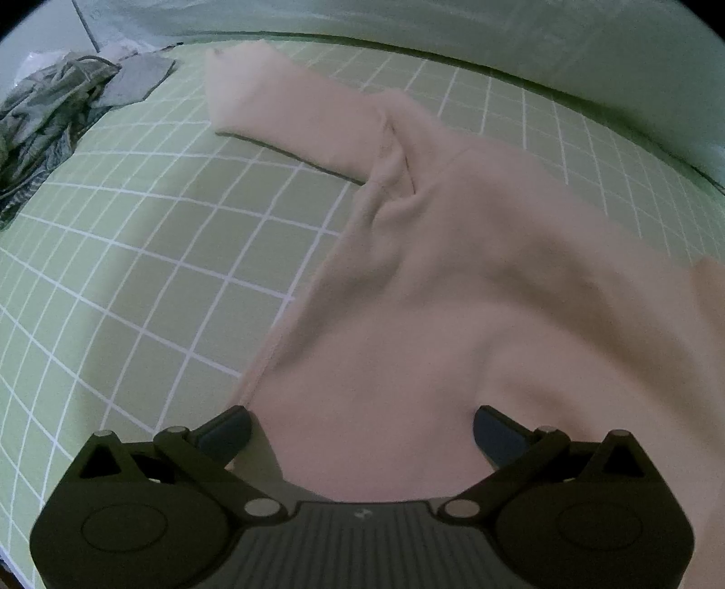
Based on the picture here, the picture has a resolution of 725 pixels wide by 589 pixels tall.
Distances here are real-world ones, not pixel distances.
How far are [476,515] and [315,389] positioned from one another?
0.400ft

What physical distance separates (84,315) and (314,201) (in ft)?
0.646

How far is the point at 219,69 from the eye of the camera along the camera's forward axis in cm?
31.4

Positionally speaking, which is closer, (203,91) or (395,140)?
(395,140)

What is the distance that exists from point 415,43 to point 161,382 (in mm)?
425

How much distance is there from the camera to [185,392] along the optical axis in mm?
171

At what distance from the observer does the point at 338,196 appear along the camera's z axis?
0.748ft

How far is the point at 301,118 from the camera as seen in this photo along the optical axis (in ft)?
0.868

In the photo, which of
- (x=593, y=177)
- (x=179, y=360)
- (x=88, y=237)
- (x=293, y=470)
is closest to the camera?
(x=293, y=470)

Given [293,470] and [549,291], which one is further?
[549,291]

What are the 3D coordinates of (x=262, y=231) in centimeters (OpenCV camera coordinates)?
(-7.2, -6.1, 21.4)

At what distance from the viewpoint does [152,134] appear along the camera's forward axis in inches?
10.22

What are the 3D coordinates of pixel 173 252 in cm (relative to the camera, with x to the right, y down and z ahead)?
(-13.8, -4.9, 20.6)

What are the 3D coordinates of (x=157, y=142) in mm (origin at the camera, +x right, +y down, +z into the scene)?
(-214, -182, 255)

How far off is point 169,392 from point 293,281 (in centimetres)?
10.3

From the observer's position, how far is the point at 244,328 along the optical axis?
0.188 meters

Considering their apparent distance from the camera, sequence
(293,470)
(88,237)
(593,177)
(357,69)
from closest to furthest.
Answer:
(293,470)
(88,237)
(593,177)
(357,69)

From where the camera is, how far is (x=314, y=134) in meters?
0.256

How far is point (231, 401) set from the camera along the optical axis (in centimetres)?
16.8

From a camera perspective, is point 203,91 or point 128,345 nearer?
point 128,345

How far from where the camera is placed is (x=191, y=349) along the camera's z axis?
0.181 metres

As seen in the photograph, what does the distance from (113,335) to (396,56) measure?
434 millimetres

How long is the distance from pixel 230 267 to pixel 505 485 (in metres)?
0.197
